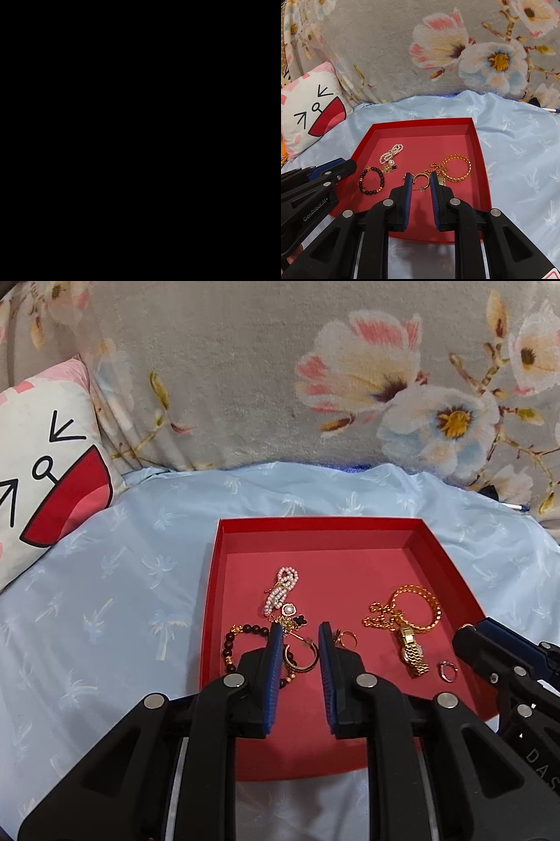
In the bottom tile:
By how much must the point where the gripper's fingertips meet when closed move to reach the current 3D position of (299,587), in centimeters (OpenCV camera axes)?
(1.1, -0.8, 14.3)

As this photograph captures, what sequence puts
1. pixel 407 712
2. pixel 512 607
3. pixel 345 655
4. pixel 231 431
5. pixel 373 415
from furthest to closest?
1. pixel 231 431
2. pixel 373 415
3. pixel 512 607
4. pixel 345 655
5. pixel 407 712

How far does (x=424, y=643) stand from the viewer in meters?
0.221

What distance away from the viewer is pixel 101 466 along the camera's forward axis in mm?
343

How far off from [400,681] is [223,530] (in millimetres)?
231

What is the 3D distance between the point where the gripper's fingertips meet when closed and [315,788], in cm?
12.6

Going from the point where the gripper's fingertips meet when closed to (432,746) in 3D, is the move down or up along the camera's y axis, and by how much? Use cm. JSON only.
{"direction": "down", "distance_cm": 1.9}

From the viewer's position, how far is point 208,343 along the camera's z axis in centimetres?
27.1

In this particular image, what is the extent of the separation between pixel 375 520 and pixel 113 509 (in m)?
0.367

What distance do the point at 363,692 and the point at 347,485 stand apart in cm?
35.4

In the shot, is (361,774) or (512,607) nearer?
(361,774)

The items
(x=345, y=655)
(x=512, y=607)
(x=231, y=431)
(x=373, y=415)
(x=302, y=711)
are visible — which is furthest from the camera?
(x=231, y=431)

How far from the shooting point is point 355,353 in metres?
0.269

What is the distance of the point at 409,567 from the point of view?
0.296 meters

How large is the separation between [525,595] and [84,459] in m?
0.692

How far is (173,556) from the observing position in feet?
0.964

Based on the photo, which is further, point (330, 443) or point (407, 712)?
point (330, 443)

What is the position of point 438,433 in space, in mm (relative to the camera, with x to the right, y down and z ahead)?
(259, -213, 344)

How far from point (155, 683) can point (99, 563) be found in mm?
188

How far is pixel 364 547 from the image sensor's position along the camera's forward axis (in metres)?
0.314

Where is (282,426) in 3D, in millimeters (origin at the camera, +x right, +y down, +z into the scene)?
(1, -214, 383)

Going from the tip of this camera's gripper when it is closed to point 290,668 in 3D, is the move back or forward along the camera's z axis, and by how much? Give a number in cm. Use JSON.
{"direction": "forward", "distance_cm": 7.5}

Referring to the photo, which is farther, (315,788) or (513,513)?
(513,513)

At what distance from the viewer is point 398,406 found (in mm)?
325

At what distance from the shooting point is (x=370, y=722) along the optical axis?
6.3 centimetres

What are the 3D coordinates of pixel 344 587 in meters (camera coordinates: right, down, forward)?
(0.068, 0.027, 0.274)

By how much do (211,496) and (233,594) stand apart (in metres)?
0.178
